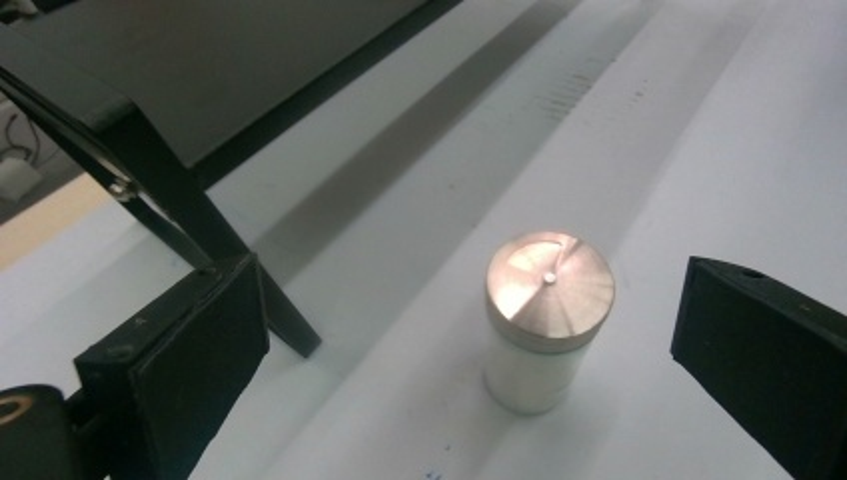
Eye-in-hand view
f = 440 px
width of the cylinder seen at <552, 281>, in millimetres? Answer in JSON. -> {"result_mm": 33}
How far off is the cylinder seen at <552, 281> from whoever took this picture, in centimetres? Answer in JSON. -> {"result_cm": 13.8}
